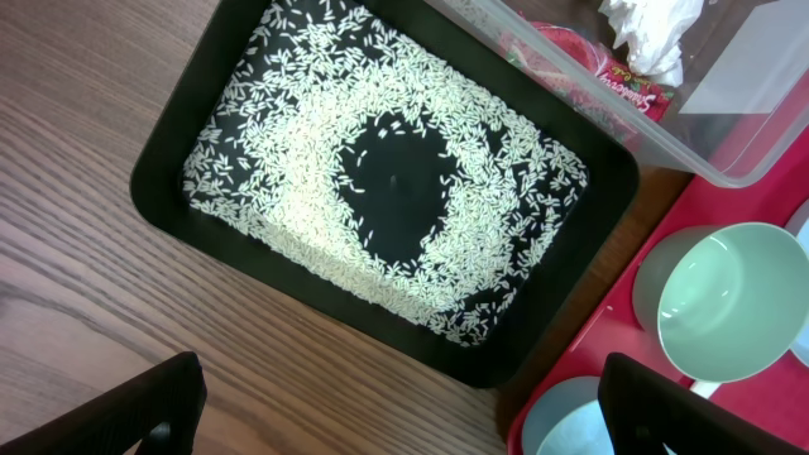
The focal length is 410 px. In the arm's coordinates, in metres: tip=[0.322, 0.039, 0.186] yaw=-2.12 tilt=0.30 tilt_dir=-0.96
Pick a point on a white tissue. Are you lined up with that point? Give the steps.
White tissue: pixel (650, 23)
Going straight down, the gripper lands at: (369, 226)
Gap right in the image ≈ 0.171 m
Gap up in the image ≈ 0.130 m
Image right, in the arm's axes = (cos(yaw), sin(yaw)) = (cos(-2.12), sin(-2.12)) = (-0.522, -0.853)
Image up, in the arm's axes = (-sin(yaw), cos(yaw)) = (0.853, -0.522)
Move = gap right × image right + gap up × image up = 0.171 × (-0.522, -0.853) + 0.130 × (0.853, -0.522) = (0.022, -0.214) m
Goal = tip + move = (0.322, 0.039) + (0.022, -0.214) = (0.344, -0.175) m
Length of the move = √(0.022² + (-0.214)²) = 0.215 m
Lined up (within 0.02 m)? 0.215 ≥ 0.02, so no
